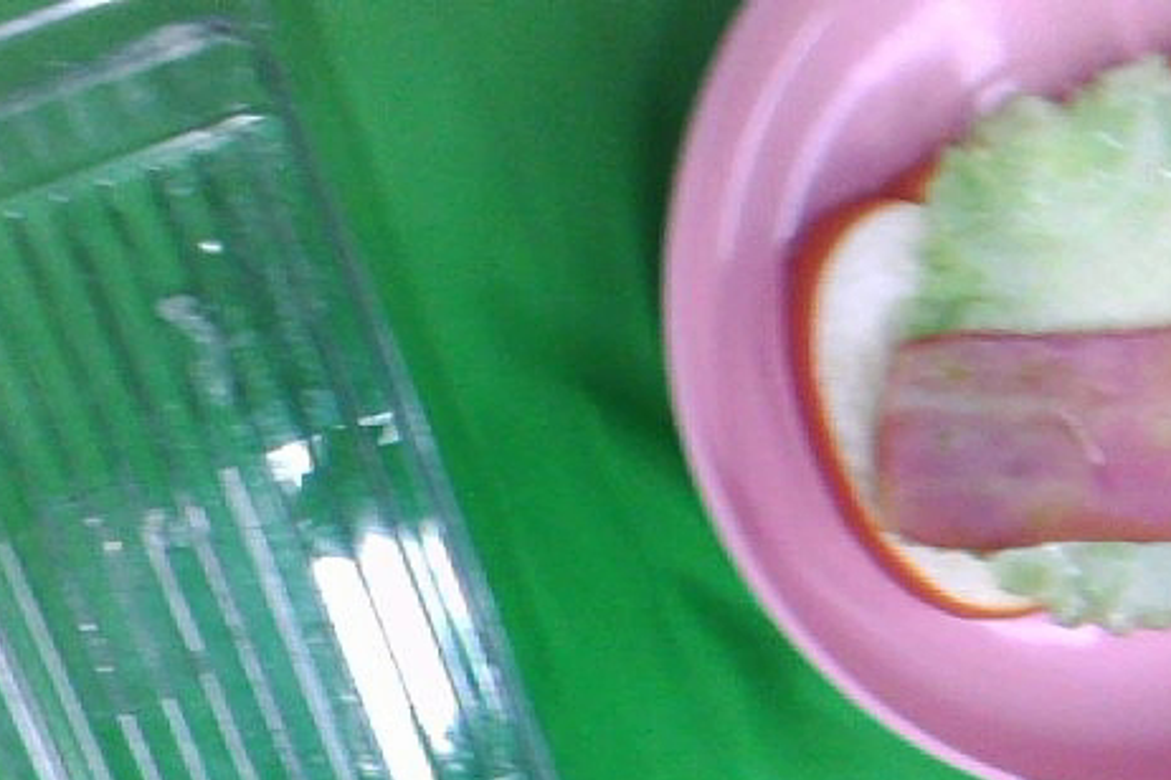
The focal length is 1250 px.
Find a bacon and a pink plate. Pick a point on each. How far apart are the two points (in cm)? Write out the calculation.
Bacon: pixel (1134, 431), depth ≈ 25.5 cm
Pink plate: pixel (830, 94), depth ≈ 26.7 cm
Gap in the image plane ≈ 9.3 cm
Depth gap = 26.7 - 25.5 = 1.2 cm
Straight-line distance = sqrt(gap in the image plane^2 + depth gap^2) = sqrt(9.3^2 + 1.2^2) = 9.4 cm
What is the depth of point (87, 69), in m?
0.263
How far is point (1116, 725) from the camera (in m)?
0.282
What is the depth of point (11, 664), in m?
0.298
